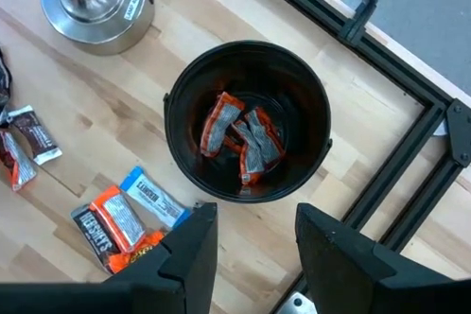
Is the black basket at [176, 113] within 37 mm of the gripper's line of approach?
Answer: No.
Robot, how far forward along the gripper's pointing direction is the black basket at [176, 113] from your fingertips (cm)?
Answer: 19 cm more.
